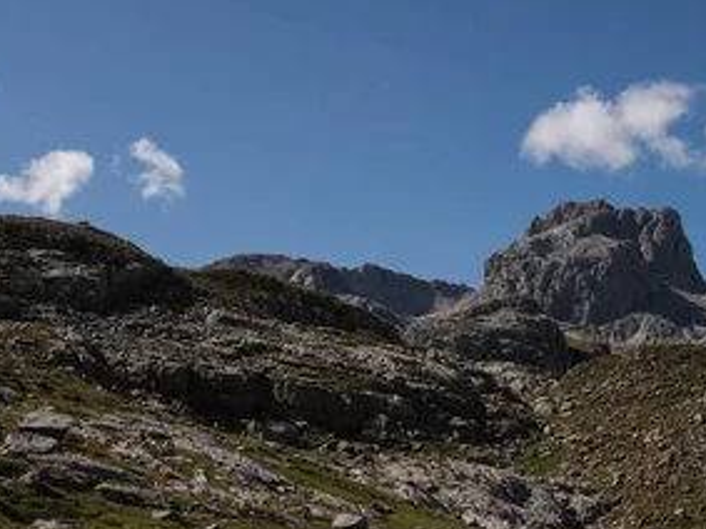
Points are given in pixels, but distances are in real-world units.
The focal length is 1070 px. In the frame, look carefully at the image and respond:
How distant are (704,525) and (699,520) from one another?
25.0 inches

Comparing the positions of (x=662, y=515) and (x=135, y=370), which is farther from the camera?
(x=135, y=370)

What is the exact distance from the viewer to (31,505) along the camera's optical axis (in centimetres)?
3439

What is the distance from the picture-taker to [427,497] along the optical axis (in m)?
53.7

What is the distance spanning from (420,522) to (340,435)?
19.3m

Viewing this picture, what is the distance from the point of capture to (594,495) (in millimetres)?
58682

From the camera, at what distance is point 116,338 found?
7196 cm

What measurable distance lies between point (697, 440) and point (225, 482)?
28071mm

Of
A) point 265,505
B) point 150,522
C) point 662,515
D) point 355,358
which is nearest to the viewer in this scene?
point 150,522

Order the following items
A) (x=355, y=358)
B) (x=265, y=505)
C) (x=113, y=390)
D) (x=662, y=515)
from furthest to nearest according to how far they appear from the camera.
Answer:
1. (x=355, y=358)
2. (x=113, y=390)
3. (x=662, y=515)
4. (x=265, y=505)

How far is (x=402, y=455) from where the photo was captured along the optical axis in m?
63.2

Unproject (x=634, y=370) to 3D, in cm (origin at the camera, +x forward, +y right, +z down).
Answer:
(7703, 2061, 776)

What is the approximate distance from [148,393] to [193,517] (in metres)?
26.4

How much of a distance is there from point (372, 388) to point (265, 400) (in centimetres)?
741

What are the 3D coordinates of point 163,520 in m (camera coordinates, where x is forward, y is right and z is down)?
(36.19, -6.24, 8.47)

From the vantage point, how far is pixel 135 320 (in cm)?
7873

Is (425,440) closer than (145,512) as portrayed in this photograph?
No

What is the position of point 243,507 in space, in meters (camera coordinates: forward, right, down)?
(41.26, -4.13, 9.24)

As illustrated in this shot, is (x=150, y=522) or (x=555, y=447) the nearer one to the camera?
(x=150, y=522)

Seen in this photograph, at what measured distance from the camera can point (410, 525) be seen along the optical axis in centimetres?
4579

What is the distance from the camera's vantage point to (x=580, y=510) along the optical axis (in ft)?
186

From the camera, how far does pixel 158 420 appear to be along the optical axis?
56688 mm

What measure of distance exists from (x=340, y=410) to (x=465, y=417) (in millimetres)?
9219
